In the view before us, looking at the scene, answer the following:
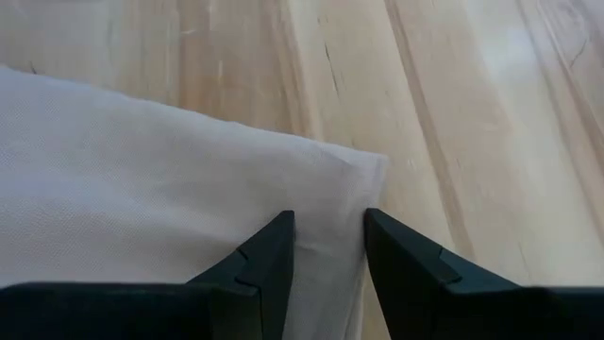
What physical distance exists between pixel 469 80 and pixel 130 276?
6.33 inches

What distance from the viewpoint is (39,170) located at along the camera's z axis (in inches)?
4.49

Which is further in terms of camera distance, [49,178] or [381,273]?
[49,178]

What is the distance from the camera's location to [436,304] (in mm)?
61

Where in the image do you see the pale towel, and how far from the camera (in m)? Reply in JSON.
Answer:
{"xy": [141, 190], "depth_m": 0.115}

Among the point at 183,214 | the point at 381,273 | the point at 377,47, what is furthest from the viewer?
the point at 377,47

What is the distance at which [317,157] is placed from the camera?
11.9 cm

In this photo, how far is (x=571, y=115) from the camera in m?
0.139

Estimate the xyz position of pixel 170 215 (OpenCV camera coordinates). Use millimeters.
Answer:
(-49, 16, 112)

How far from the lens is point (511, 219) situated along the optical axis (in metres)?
0.122

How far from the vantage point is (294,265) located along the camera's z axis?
111mm

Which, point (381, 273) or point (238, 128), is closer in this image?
point (381, 273)

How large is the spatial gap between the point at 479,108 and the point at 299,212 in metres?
0.093

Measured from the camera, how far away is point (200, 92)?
0.125m

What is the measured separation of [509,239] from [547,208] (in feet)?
0.077

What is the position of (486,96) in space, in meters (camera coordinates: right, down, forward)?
(0.082, -0.034, 0.137)

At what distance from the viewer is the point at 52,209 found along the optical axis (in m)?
0.109

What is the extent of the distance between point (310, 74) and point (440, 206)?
77 mm
